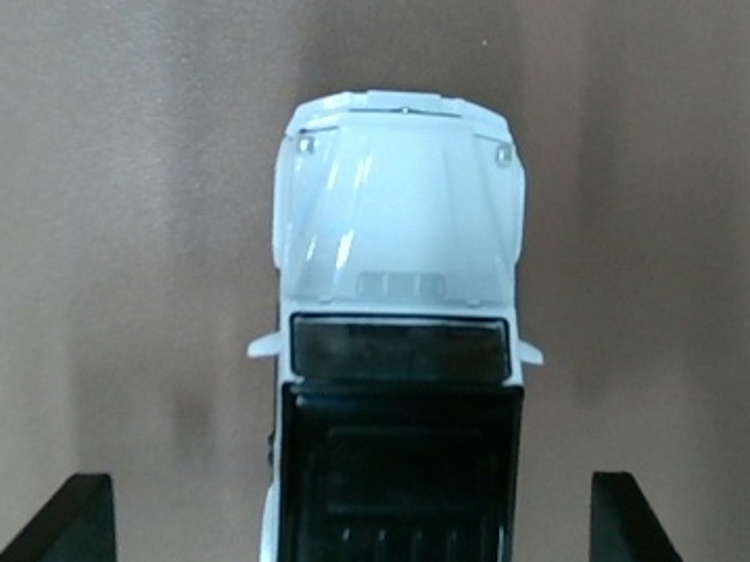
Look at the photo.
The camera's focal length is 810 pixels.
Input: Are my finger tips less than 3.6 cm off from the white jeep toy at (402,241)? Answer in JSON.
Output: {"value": false}
